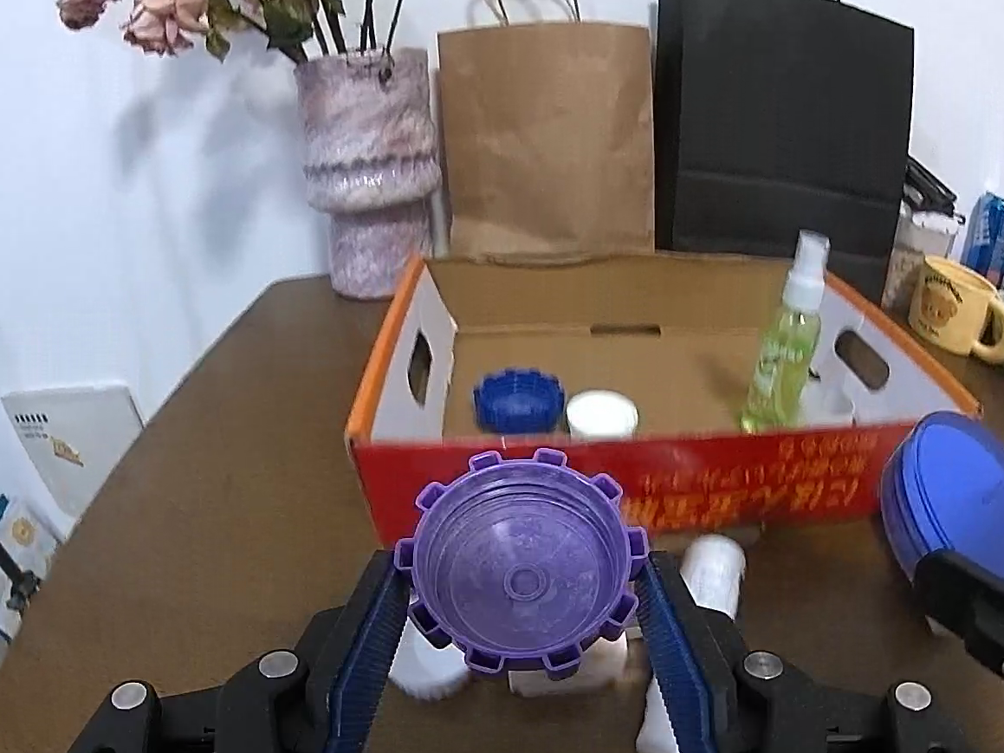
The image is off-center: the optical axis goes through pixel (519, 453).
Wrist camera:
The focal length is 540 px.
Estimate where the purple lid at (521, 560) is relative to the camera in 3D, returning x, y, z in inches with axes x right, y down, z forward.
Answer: 0.0, 1.2, 4.5
